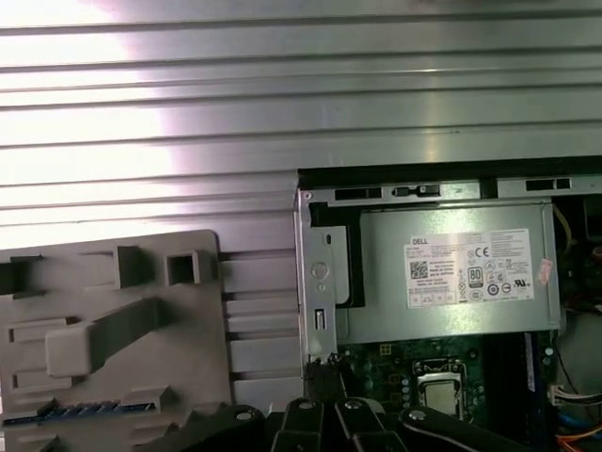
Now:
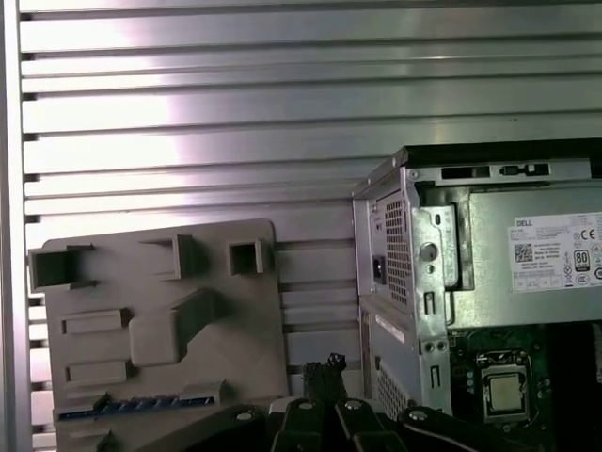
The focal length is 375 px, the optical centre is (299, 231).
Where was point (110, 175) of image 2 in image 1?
[61, 187]
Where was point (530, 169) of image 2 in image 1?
[422, 191]
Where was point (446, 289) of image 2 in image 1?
[337, 306]
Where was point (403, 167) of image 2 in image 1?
[299, 188]
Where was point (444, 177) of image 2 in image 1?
[337, 198]
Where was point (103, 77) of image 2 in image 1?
[55, 92]
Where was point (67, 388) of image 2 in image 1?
[14, 394]
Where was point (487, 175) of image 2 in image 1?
[379, 196]
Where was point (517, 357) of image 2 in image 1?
[453, 365]
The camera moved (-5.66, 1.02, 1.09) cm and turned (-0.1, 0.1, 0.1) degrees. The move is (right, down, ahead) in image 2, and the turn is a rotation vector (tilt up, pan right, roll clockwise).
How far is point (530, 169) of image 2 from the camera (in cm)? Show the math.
In image 1: (422, 191)
Lens distortion: small
Corrected for the turn = (422, 191) rotated by (0.1, -0.1, -0.1) degrees = (421, 190)
Disparity in x = 421 - 530 = -109 px
Pixels from centre = 421 - 299 = 122 px
Depth = (focal length * move right - pixels from centre * move ahead) / disparity = (375 * (-5.66) - 122 * 1.09) / (-109) = (-2122.5 - 132.98) / (-109) = -2255.48 / (-109) = 20.7 cm
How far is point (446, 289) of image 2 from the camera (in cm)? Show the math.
In image 1: (337, 306)
Lens distortion: small
Corrected for the turn = (337, 306) rotated by (0.1, -0.1, -0.1) degrees = (336, 305)
Disparity in x = 336 - 446 = -110 px
Pixels from centre = 336 - 299 = 37 px
Depth = (focal length * move right - pixels from centre * move ahead) / disparity = (375 * (-5.66) - 37 * 1.09) / (-110) = (-2122.5 - 40.33) / (-110) = -2162.83 / (-110) = 19.7 cm
